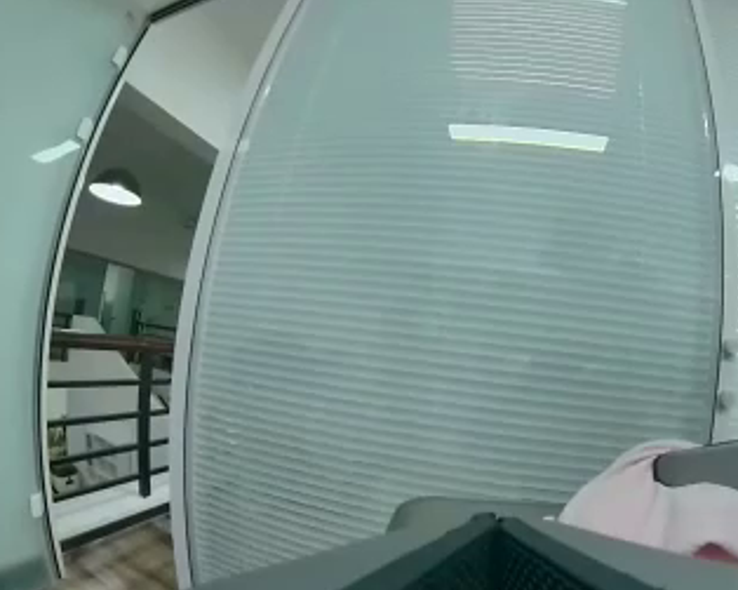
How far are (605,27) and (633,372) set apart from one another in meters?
0.872

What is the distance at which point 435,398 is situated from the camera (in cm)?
64.0

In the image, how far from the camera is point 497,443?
1.905 ft

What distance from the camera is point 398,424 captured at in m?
0.658

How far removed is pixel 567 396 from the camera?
1.800 feet

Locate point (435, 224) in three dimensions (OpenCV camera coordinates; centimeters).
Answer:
(12.9, -14.4, 71.1)

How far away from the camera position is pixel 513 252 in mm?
641

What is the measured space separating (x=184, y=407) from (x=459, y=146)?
33.75 inches

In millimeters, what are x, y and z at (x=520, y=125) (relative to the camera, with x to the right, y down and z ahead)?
(300, -376, 692)

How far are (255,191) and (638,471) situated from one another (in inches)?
36.68

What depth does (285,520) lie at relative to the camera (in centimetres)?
71.4

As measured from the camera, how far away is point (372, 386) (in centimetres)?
69.2

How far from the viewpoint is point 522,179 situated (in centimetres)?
66.5

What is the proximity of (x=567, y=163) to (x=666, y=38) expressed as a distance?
0.515 meters

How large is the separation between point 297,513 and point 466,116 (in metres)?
0.935

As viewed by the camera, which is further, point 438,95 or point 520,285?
point 438,95

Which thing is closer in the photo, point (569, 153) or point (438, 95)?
point (569, 153)

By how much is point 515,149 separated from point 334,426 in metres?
0.682

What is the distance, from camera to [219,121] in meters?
2.327

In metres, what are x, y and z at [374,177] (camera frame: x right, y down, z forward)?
(0.006, -0.254, 0.785)
